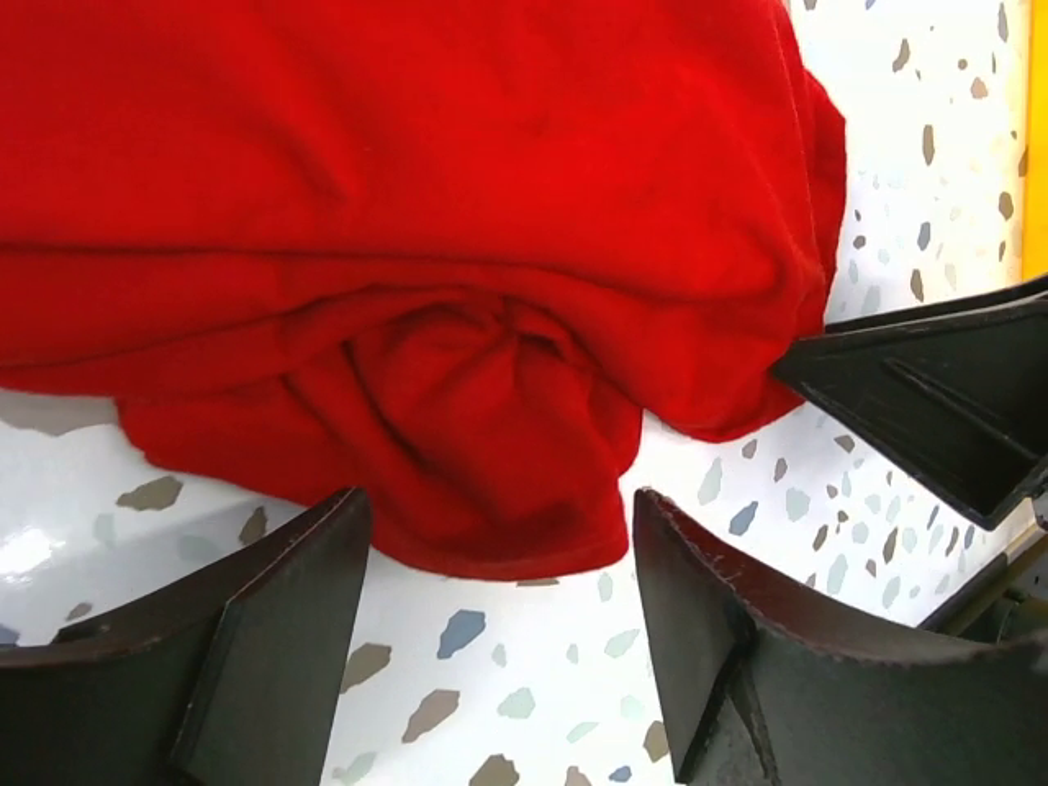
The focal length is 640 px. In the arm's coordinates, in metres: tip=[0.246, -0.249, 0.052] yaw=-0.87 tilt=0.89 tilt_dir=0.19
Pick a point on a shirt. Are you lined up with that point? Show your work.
Shirt: pixel (460, 295)
Spot straight below the gripper: (464, 487)
Error right in the image ~ -0.004 m
Error up in the image ~ 0.048 m
Image right, in the arm's axes = (cos(yaw), sin(yaw)) = (cos(-0.87), sin(-0.87)) = (0.645, -0.764)
Image up, in the arm's axes = (-sin(yaw), cos(yaw)) = (0.764, 0.645)
Move = error right * image right + error up * image up = -0.004 * (0.645, -0.764) + 0.048 * (0.764, 0.645) = (0.034, 0.034) m
New position = tip + move = (0.246, -0.249) + (0.034, 0.034) = (0.280, -0.215) m
Length of the move = sqrt(0.034**2 + 0.034**2) = 0.048 m
Lined up (within 0.02 m)? 0.048 >= 0.02, so no
